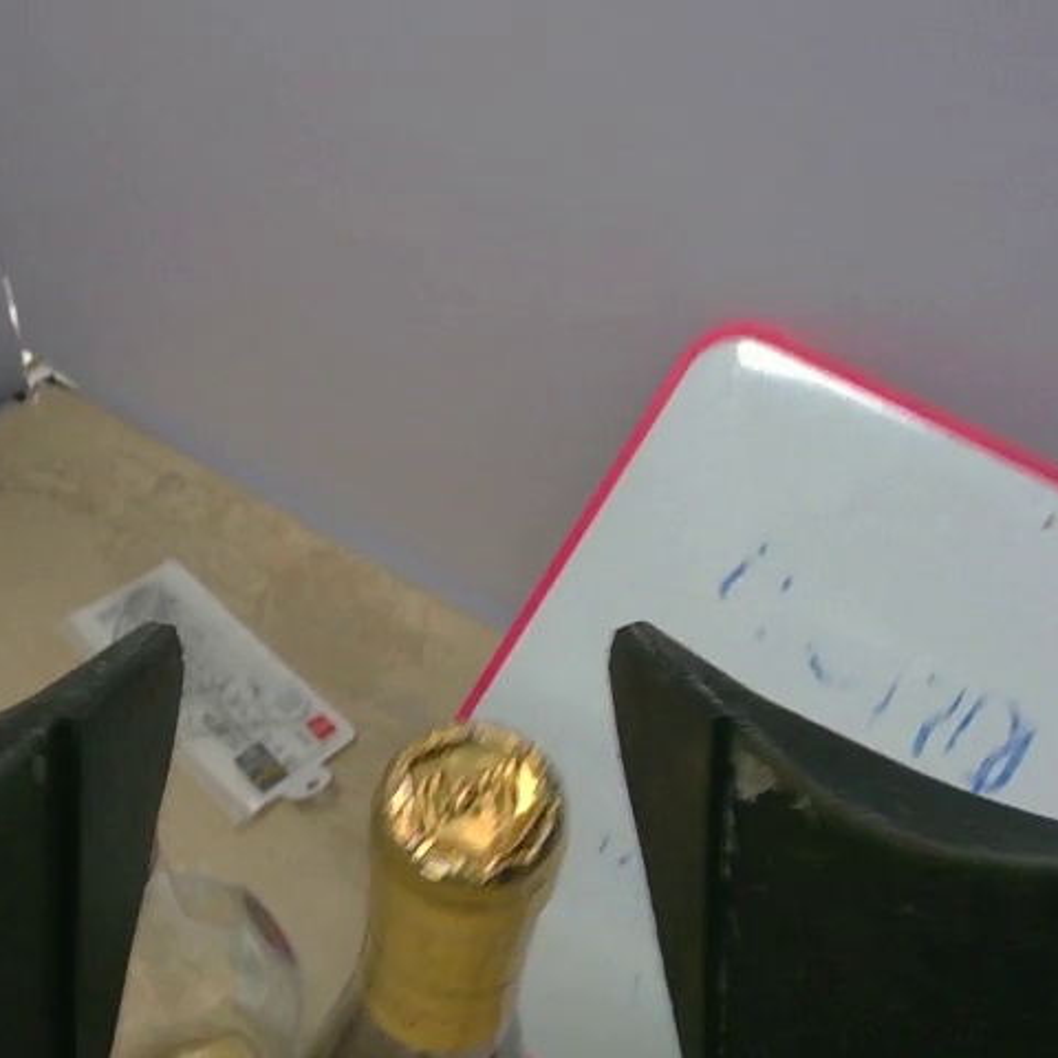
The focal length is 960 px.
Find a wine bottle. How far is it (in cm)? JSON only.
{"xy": [468, 816], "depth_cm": 13.8}
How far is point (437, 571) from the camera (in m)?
0.587
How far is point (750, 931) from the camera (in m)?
0.093
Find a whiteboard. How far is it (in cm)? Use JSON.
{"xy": [1008, 629], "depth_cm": 31.0}
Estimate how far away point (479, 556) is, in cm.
55.7
